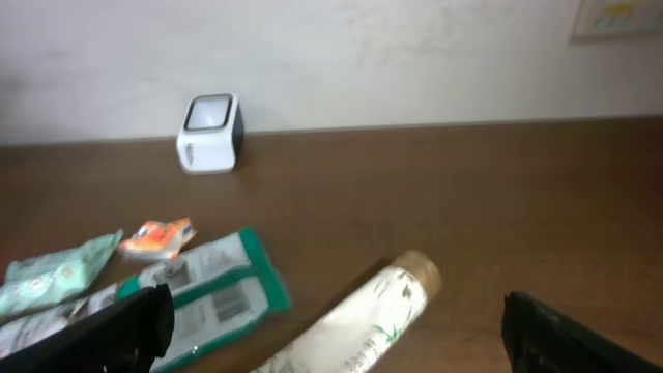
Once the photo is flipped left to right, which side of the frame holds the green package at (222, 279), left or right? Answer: right
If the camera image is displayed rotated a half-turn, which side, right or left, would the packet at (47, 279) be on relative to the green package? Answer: right
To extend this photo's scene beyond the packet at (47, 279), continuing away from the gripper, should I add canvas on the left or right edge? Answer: left
